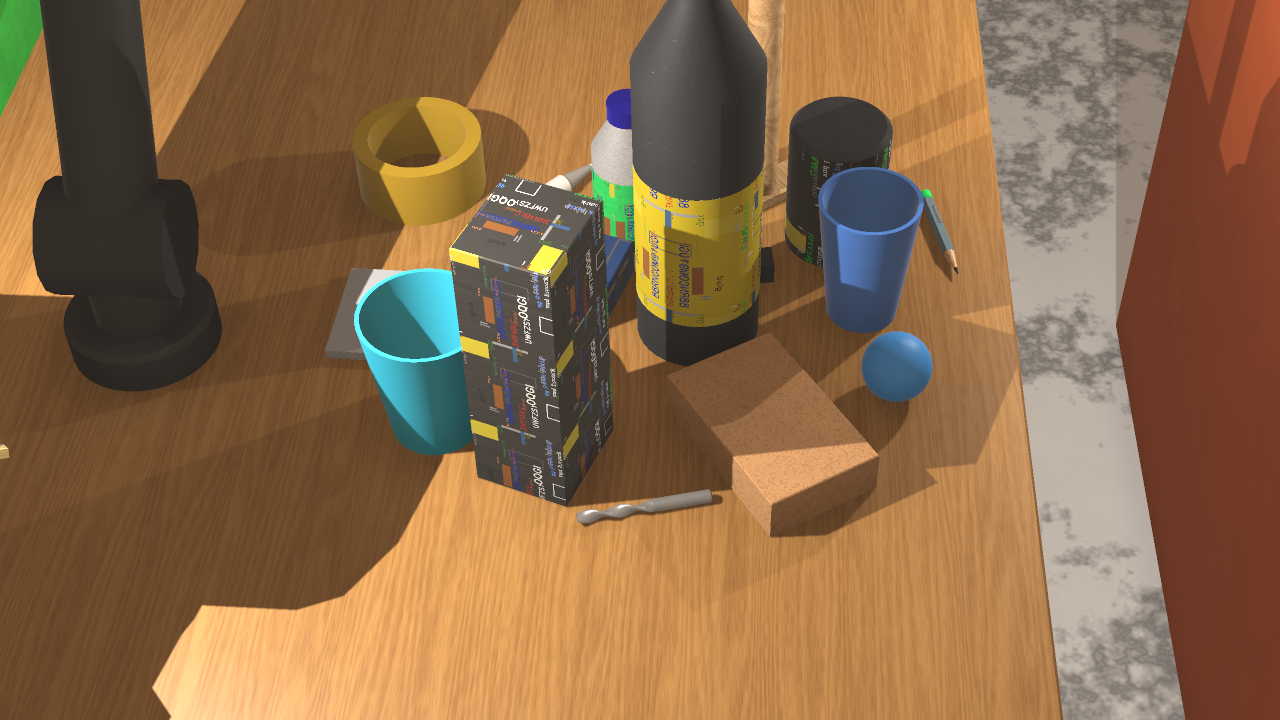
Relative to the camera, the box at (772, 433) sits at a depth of 1.2 meters.
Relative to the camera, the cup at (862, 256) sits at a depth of 1.3 meters.
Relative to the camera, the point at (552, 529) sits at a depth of 1.2 meters.
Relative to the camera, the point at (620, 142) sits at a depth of 1.3 meters.
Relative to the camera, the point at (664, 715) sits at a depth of 1.1 meters.
